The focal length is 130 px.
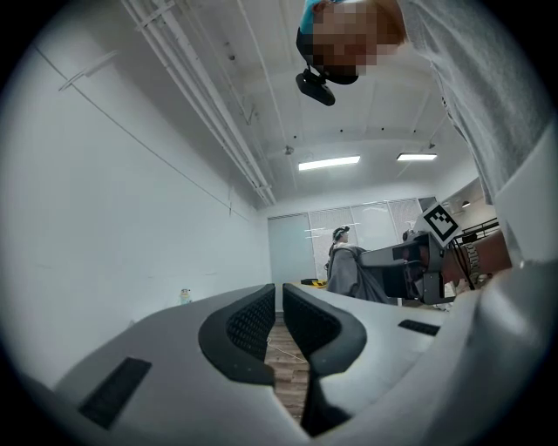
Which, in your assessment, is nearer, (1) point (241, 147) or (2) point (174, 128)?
(2) point (174, 128)

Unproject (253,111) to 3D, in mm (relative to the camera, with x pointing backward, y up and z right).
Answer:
(-2069, 2107, -483)

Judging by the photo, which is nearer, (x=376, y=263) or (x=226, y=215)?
(x=376, y=263)

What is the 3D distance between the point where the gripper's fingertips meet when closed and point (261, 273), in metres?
3.265

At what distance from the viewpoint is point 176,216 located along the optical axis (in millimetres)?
1160

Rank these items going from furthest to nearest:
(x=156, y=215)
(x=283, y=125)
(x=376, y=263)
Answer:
(x=283, y=125)
(x=156, y=215)
(x=376, y=263)

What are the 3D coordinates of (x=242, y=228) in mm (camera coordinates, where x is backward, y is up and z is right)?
(-2626, -160, -727)

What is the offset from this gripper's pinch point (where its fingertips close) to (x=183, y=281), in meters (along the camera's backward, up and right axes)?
(-0.980, -0.563, -0.965)

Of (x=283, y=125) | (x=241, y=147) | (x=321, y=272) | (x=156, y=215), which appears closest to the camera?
(x=156, y=215)

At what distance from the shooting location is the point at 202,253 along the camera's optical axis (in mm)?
1453

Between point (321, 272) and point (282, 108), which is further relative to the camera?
point (321, 272)

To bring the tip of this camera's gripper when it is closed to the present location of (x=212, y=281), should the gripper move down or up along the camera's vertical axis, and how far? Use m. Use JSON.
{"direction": "down", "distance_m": 0.729}

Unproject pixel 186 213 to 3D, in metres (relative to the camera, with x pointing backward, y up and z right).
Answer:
(-1.298, 0.078, -1.032)

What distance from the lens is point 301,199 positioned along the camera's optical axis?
3.517 meters

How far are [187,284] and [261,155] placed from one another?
8.158 feet

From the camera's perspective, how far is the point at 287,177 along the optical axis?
12.338ft

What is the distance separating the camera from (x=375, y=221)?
115.65 inches

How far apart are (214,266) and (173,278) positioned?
2.053 ft

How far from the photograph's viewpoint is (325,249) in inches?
119.40

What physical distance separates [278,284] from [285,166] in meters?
3.053

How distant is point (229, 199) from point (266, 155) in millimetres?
1380

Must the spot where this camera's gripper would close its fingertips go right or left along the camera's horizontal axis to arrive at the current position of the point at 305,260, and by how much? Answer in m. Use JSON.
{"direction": "right", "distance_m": 0.644}

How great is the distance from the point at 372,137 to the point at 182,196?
12.715ft

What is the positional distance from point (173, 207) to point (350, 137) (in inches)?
139.91

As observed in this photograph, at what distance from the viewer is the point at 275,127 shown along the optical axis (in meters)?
2.479

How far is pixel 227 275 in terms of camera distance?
1849 mm

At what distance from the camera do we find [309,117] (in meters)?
2.234
